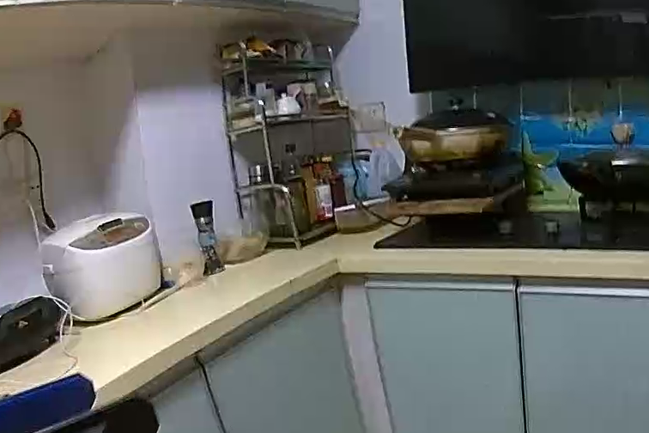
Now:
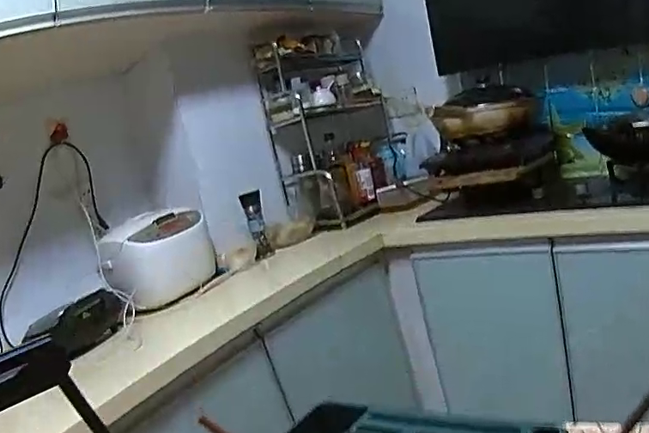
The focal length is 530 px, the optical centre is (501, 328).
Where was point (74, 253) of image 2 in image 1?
[16, 253]
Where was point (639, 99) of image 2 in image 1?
[618, 135]
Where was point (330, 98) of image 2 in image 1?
[295, 107]
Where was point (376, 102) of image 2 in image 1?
[342, 115]
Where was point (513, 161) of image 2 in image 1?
[482, 192]
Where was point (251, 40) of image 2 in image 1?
[218, 39]
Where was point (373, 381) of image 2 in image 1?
[319, 418]
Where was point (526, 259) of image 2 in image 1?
[488, 298]
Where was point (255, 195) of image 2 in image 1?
[207, 205]
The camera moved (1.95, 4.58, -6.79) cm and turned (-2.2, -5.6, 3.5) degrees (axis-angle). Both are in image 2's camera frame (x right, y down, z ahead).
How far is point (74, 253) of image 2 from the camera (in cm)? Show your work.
In image 1: (16, 253)
Lens distortion: too large to triangulate
Depth by eye: about 105.6 cm
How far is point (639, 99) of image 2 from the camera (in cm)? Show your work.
In image 1: (618, 135)
Lens distortion: too large to triangulate
Depth by eye: about 119.6 cm
